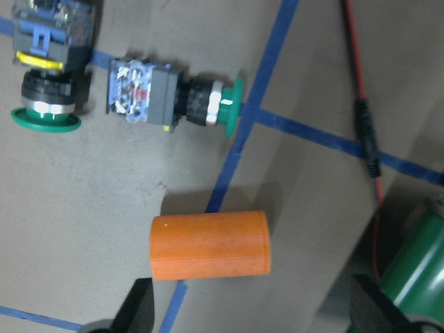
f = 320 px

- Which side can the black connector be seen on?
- Right
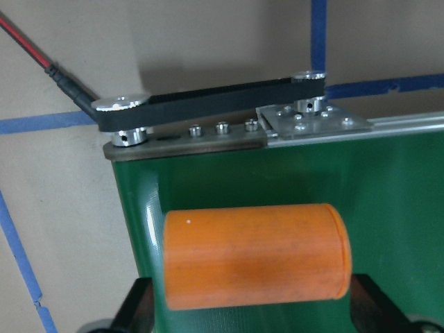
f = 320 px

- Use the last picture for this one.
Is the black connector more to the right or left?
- Left
